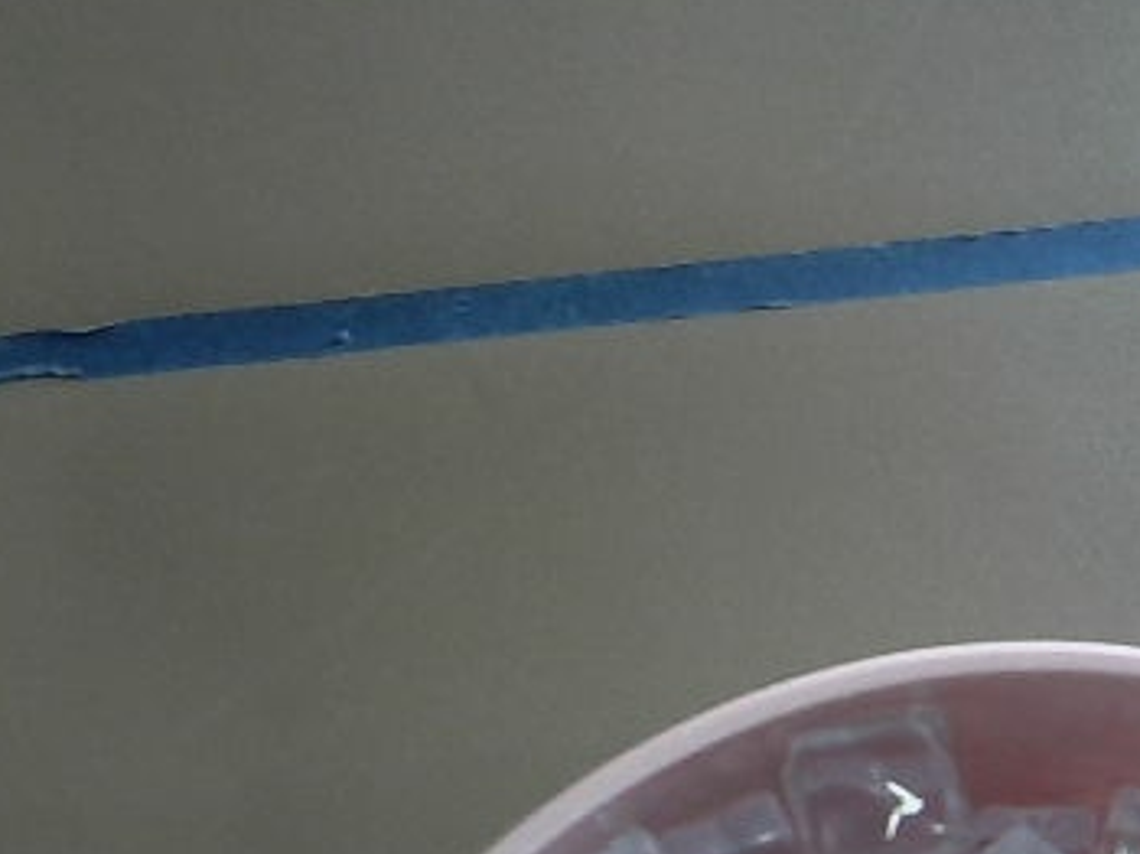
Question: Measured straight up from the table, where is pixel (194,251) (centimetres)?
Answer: 0.0

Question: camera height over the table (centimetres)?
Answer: 27.5

